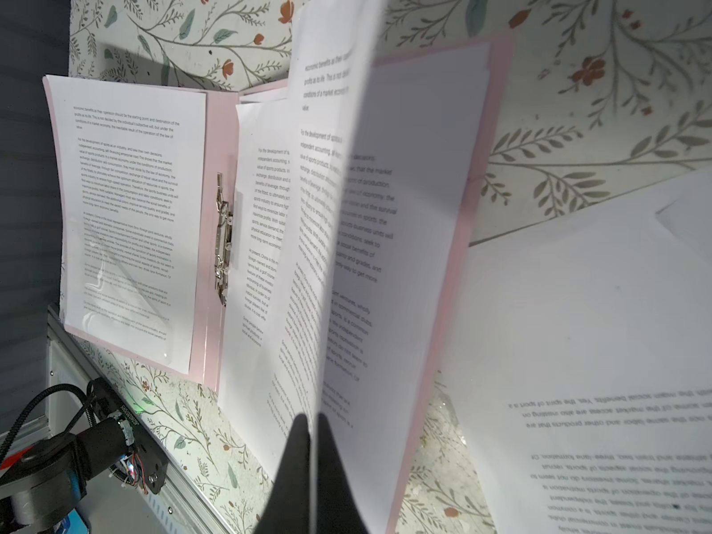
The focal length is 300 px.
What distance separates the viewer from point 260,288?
0.880 feet

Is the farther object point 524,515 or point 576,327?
point 524,515

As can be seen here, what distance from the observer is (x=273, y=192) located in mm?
246

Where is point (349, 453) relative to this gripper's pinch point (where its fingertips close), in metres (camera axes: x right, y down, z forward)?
(0.010, 0.067, 0.109)

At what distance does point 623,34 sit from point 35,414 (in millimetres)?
1030

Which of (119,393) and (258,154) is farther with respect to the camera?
(119,393)

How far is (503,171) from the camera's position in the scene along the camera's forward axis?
0.653ft

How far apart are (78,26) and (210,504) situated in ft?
2.08

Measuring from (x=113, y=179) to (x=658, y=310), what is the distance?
1.544 feet

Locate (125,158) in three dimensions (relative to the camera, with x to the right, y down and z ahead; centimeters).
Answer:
(-25.8, -11.4, 29.8)

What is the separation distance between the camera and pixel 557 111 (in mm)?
186

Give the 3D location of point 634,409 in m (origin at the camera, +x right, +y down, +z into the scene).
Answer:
(0.152, 0.074, 0.194)

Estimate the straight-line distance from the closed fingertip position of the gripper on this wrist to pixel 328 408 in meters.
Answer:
0.13

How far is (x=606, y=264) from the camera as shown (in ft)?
0.62

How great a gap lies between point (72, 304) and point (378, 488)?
449 millimetres

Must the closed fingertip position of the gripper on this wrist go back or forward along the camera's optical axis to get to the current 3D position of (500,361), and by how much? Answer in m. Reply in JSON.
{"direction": "forward", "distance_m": 0.122}

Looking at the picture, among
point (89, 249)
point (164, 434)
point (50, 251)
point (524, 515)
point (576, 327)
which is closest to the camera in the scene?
point (576, 327)

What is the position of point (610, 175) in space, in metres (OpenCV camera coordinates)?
(0.134, -0.046, 0.182)

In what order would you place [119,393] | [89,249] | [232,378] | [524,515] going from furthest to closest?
[119,393] > [89,249] > [232,378] > [524,515]

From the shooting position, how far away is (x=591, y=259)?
0.19m

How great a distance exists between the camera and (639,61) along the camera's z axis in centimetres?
17.1

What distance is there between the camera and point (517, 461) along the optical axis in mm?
221

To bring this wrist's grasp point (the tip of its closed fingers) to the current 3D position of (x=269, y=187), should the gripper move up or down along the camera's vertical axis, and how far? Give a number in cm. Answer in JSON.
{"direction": "up", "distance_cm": 11.2}

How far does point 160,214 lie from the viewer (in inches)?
12.03

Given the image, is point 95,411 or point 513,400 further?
point 95,411

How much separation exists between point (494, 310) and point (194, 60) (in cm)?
34.4

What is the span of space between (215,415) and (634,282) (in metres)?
0.39
